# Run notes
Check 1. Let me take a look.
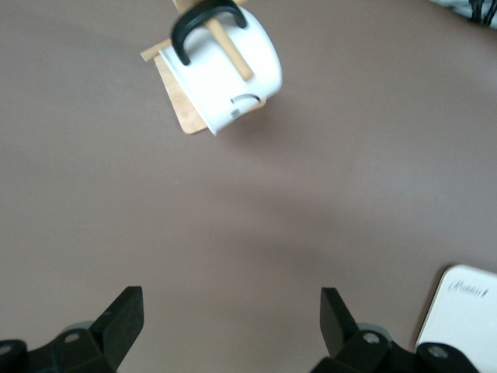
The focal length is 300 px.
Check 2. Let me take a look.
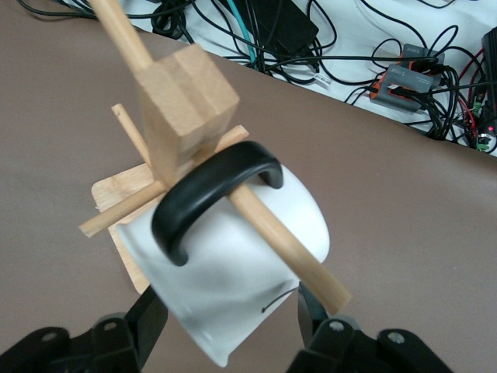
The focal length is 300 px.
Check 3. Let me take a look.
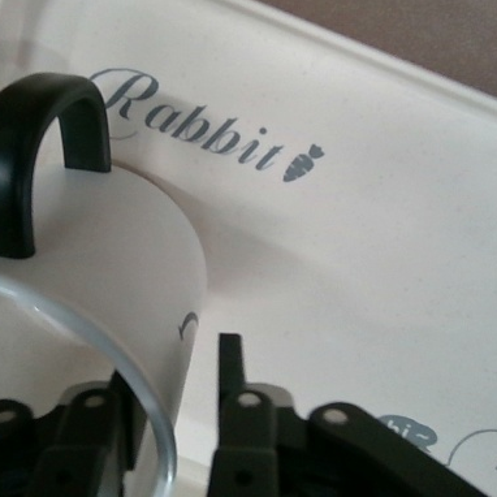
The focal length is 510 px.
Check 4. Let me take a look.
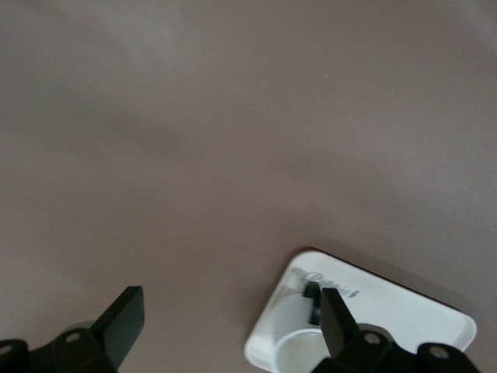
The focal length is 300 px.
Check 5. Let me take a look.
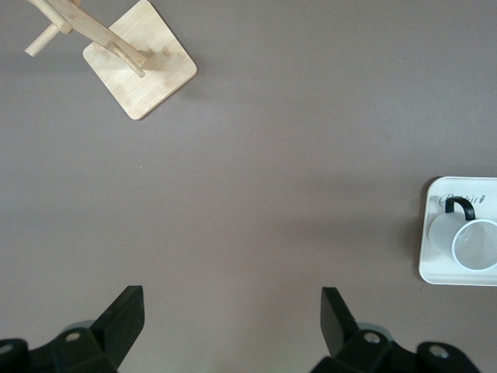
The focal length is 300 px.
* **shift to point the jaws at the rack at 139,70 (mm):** left by 149 and up by 208
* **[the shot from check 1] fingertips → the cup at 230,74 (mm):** 189
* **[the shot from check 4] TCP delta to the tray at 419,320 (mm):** right by 269, down by 163 and forward by 280
